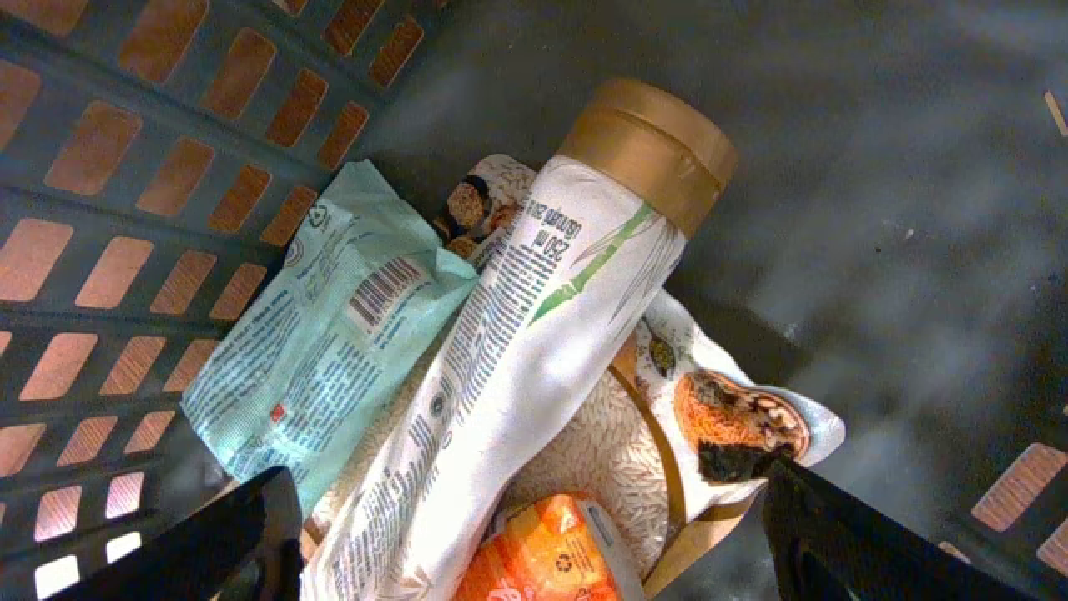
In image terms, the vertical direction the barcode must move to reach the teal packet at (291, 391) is down.
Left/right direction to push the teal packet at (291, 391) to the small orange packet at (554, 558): right.
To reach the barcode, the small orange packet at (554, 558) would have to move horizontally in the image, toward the left.
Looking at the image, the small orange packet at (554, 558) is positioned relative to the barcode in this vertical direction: down.
